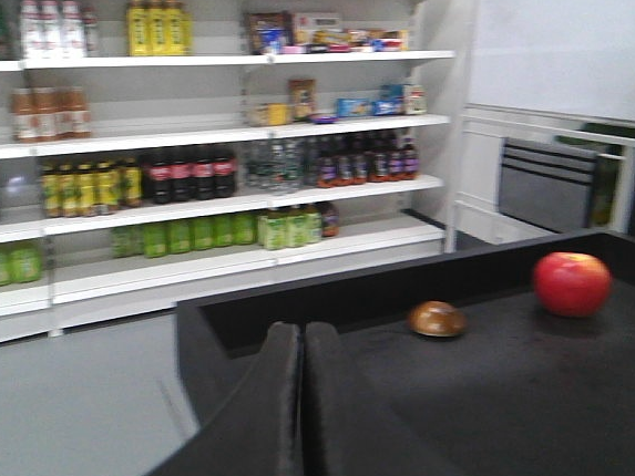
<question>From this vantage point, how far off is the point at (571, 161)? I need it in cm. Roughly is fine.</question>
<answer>Measured from the camera, the point at (571, 161) is 183 centimetres away.</answer>
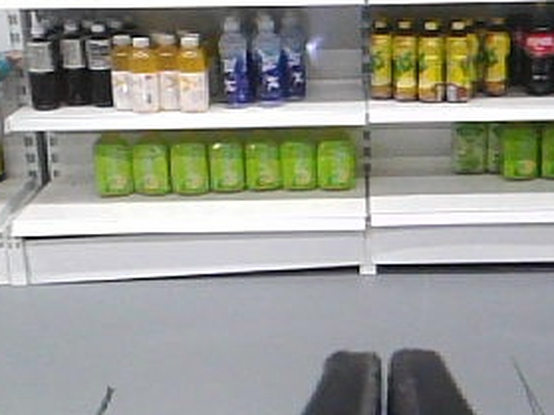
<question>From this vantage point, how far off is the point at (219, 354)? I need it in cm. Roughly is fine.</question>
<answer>Measured from the camera, the point at (219, 354) is 219 centimetres away.</answer>
